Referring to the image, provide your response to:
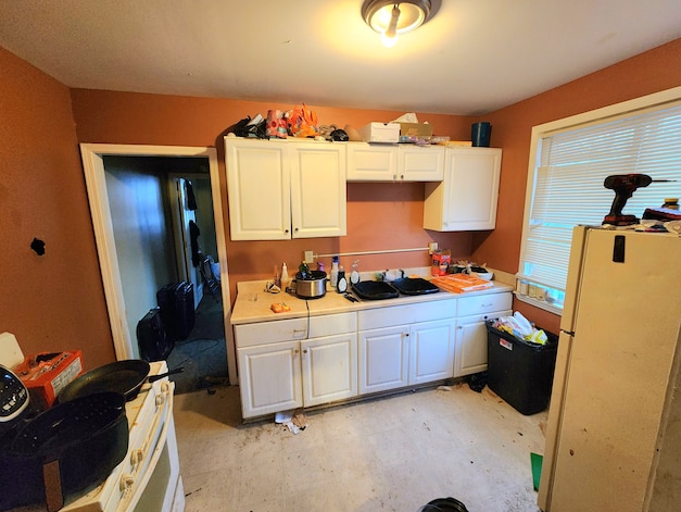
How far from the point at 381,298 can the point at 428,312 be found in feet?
1.38

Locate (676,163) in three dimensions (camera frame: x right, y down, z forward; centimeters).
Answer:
(183, -50, 153)

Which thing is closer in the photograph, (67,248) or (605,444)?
(605,444)

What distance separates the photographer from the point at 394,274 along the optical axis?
2.72 meters

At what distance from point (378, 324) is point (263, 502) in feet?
4.23

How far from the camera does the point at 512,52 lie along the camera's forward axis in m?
1.58

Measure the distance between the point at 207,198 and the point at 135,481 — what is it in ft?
18.1

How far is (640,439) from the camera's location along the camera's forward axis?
103 centimetres

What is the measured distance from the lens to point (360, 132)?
235cm

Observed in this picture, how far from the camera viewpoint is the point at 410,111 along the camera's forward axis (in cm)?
259

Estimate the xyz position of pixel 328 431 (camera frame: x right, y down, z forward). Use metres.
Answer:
(-0.09, 1.28, 2.04)

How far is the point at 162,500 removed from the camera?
118 cm

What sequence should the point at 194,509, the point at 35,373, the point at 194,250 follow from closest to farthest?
1. the point at 35,373
2. the point at 194,509
3. the point at 194,250

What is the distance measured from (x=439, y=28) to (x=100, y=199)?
98.4 inches

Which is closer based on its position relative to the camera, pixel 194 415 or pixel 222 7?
pixel 222 7

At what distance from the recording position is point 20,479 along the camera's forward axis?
683mm

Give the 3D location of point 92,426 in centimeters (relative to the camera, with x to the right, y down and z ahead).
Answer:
(-74, 51, 83)

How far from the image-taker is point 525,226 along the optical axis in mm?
2400

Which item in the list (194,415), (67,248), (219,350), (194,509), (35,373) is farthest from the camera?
(219,350)

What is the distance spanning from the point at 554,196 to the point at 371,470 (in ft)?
7.73

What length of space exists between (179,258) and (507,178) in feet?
14.2

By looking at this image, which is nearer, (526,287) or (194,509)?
(194,509)

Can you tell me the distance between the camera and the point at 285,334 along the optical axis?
199 cm
